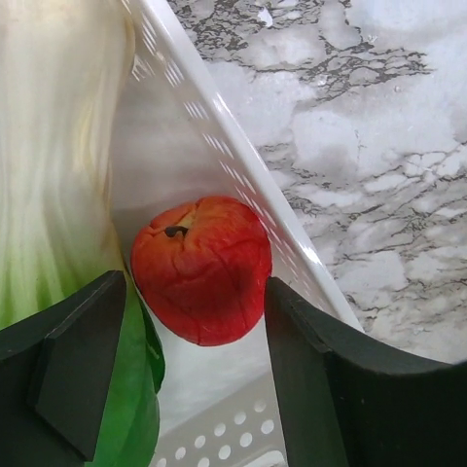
- How far is the white tray located at x=180, y=146 from where the fingertips are? Roughly is fine.
- 8 centimeters
- Tell me the along-axis distance from the gripper's tips to the food located at x=201, y=258. Roughly is fine.
- 1 centimeter
